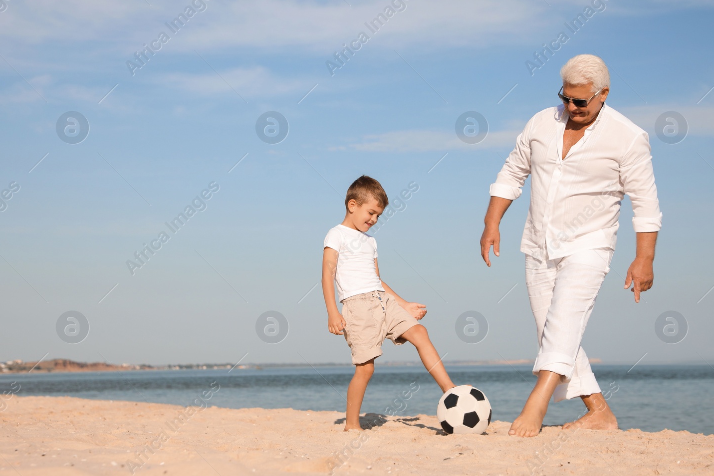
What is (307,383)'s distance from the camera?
26443mm

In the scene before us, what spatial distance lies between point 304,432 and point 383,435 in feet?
3.07

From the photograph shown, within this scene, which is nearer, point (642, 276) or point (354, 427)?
point (642, 276)

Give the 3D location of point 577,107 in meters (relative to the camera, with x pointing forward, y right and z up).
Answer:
(4.13, 1.54, 0.91)

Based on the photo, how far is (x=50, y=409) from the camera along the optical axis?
7440 mm

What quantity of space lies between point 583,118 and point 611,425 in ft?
7.86

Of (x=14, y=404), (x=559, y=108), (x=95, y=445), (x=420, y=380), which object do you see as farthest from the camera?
(x=420, y=380)

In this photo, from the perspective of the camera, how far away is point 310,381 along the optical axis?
29.4m

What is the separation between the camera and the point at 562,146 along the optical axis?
14.3 ft

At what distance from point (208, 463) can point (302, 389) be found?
58.9ft

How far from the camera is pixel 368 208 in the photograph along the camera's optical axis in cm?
514

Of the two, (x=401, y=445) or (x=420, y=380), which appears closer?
(x=401, y=445)

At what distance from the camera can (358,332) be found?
4.91 meters

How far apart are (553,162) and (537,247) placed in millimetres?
668

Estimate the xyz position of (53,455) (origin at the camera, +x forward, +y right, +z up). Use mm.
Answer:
(3188, -1581, -1133)

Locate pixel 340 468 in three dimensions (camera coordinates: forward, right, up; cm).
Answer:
(298, -8, -114)

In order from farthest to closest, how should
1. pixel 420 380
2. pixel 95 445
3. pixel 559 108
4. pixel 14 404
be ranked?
pixel 420 380 → pixel 14 404 → pixel 559 108 → pixel 95 445

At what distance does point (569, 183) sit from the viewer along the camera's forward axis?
435cm

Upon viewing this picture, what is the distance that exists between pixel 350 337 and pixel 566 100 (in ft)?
8.15

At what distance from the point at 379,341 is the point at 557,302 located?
57.5 inches

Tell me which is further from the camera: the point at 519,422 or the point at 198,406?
the point at 198,406

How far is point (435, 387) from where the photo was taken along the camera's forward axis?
16.4m

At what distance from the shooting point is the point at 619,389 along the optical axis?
17.4 metres
